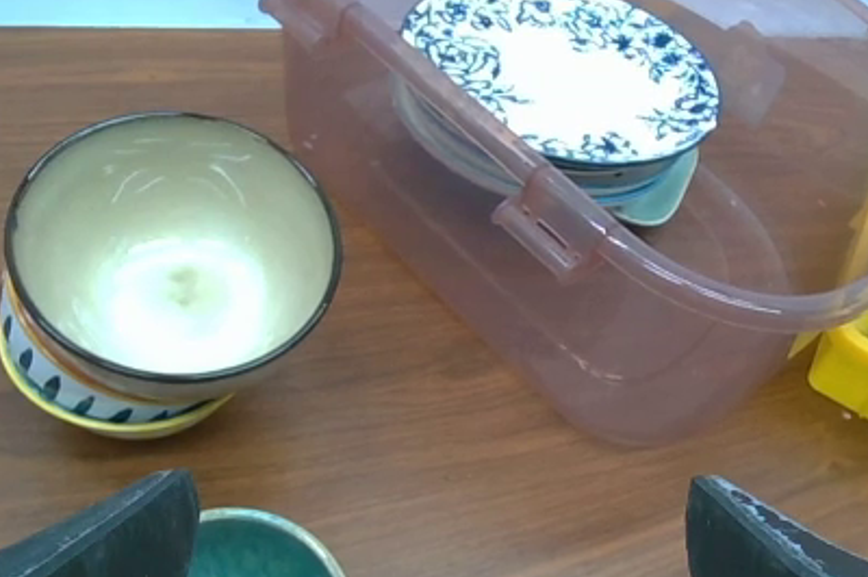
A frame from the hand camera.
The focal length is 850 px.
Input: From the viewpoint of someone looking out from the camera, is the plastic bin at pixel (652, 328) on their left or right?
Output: right
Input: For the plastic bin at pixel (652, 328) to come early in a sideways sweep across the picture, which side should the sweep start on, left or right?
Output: right
